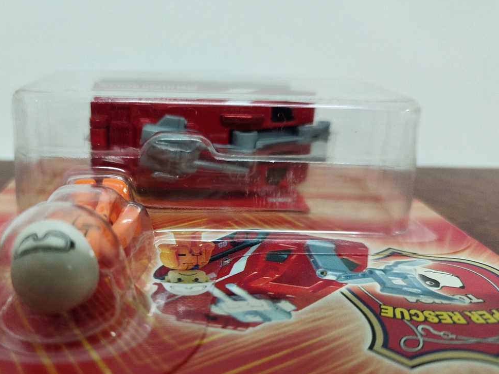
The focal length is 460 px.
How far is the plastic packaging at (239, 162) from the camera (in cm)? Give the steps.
Endpoints: (15, 144), (416, 159)
True size ≈ 14.6 cm
Size in pixels = √((416 − 15)² + (159 − 144)²) = 401 px
Distance = focal length × true size / size in pixels = 460 × 14.6 / 401 = 16.7 cm
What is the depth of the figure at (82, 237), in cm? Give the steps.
Endpoints: (12, 245), (152, 245)
True size ≈ 3.4 cm
Size in pixels = 152 − 12 = 140 px
Distance = focal length × true size / size in pixels = 460 × 3.4 / 140 = 11.2 cm
